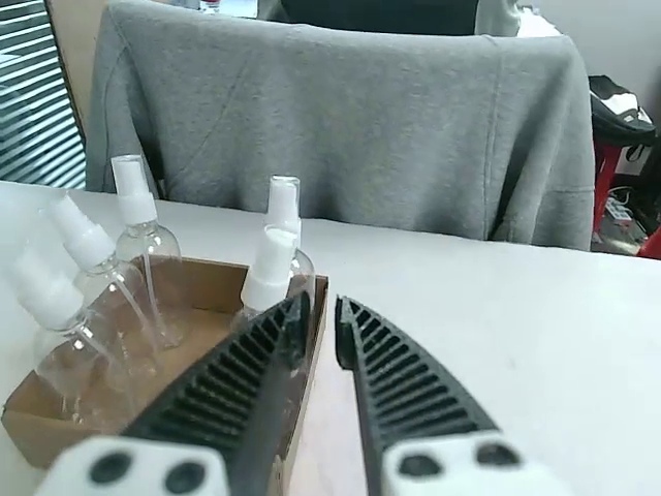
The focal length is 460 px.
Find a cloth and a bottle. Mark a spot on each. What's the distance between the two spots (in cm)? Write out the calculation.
Cloth: pixel (450, 134), depth: about 45.8 cm
Bottle: pixel (146, 245), depth: about 30.5 cm
Gap in the image plane: about 25.9 cm
Depth gap = 45.8 - 30.5 = 15.3 cm
Total distance = sqrt(gap in the image plane^2 + depth gap^2) = sqrt(25.9^2 + 15.3^2) = 30.1 cm
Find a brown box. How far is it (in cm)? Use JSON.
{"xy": [37, 431], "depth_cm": 24.3}
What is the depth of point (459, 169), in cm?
48.3
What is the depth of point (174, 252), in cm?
33.0
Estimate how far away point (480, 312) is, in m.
0.419
